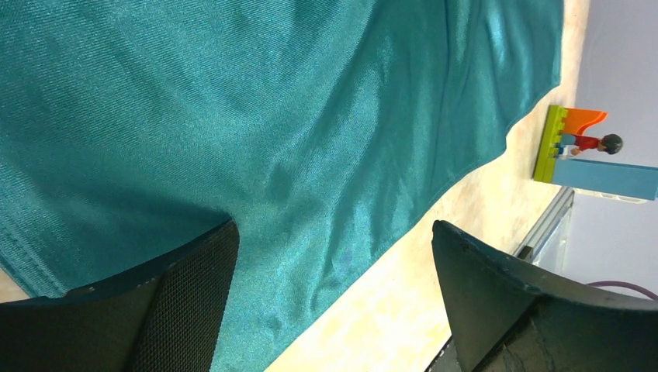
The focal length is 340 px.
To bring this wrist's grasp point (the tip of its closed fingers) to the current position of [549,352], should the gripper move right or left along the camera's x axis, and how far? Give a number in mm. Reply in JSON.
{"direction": "right", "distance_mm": 44}

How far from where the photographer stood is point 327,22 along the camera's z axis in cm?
16.0

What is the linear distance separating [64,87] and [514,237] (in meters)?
0.48

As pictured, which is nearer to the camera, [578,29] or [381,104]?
[381,104]

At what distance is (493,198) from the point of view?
0.36 m

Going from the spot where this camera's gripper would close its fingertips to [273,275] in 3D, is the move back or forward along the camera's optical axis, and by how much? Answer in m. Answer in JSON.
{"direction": "forward", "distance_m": 0.026}

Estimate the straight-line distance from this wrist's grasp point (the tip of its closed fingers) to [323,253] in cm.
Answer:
5.2

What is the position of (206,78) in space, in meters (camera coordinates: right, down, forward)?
(-0.049, -0.042, 0.129)

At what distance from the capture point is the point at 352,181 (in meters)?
0.20

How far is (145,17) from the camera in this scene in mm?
111

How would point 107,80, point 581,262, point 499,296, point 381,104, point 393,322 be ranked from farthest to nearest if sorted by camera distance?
point 581,262 → point 393,322 → point 381,104 → point 107,80 → point 499,296

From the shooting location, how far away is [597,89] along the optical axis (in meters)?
0.49

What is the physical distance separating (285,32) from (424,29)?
0.348 ft

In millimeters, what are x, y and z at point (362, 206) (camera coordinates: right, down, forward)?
(18, 13, 212)

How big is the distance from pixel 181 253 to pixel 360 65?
0.430 feet

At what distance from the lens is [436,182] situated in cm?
26.7

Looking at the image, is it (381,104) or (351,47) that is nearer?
(351,47)

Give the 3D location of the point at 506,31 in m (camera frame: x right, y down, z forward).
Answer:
(0.149, -0.134, 0.288)

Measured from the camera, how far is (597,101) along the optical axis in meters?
0.50

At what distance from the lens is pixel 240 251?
6.20 inches

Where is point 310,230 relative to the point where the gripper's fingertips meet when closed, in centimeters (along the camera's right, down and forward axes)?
(-1.3, 0.5, 3.7)

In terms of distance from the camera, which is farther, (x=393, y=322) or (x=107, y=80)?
(x=393, y=322)

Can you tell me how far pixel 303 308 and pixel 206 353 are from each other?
8.9cm

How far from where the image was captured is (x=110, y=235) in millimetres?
119

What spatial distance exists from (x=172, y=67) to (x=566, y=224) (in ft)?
2.36

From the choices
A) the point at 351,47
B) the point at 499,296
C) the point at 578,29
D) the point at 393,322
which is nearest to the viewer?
the point at 499,296

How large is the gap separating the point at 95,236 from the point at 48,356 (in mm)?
72
